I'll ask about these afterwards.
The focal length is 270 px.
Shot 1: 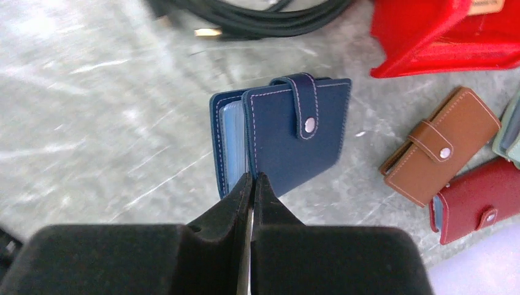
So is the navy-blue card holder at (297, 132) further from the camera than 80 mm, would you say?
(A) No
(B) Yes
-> B
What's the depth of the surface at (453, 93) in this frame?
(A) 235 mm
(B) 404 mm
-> A
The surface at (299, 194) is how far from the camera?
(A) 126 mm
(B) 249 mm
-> B
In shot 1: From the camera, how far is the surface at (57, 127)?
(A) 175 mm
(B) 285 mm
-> A
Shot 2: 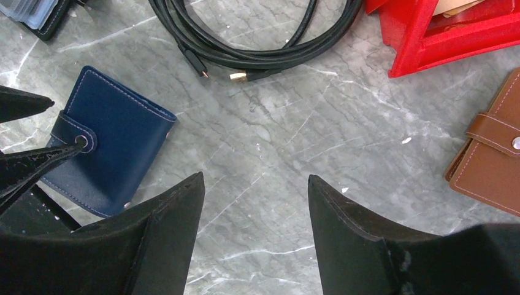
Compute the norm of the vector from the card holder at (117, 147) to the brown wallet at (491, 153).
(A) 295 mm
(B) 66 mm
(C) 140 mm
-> A
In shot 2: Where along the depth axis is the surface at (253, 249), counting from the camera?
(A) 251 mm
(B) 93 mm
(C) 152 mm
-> A
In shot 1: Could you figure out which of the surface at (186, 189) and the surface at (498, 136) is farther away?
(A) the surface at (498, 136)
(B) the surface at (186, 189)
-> A
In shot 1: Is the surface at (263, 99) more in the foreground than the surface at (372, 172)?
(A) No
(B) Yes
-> B
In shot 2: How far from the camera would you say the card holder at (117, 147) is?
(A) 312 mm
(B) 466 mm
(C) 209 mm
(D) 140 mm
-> C
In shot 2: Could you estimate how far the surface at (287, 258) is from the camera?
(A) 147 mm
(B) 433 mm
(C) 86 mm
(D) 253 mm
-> D
